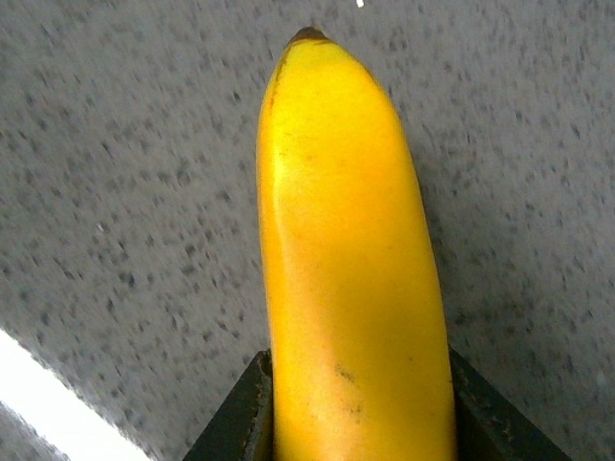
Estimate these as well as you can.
distance camera the banana near <350, 285>
(Unit: cm) Use a full sentence. Answer: The depth of the banana near <350, 285> is 7.8 centimeters.
Estimate the distance between the camera and pixel <222, 52>. (Unit: cm) Use a full sentence. Answer: In this image, the depth of pixel <222, 52> is roughly 14.2 centimeters.
Tell me the distance from the viewpoint to pixel <482, 167>. (Unit: cm) Use a full sentence. Answer: The camera sees pixel <482, 167> at a depth of 13.9 centimeters.
Roughly how far is pixel <146, 221> from pixel <57, 330> in the actual scene, in cm? Use a full sentence. Answer: distance from pixel <146, 221> to pixel <57, 330> is roughly 3.5 centimeters
what depth is pixel <398, 122> at
(Unit: cm) Use a full sentence. Answer: Looking through the camera, pixel <398, 122> is about 9.5 centimeters away.
Which is nearest the camera out of pixel <57, 330> and pixel <266, 459>? Use a full sentence. Answer: Between pixel <57, 330> and pixel <266, 459>, the lens is nearest to pixel <266, 459>.
what depth is pixel <404, 110> at
(Unit: cm) Use a full sentence. Answer: In this image, the depth of pixel <404, 110> is roughly 14.2 centimeters.
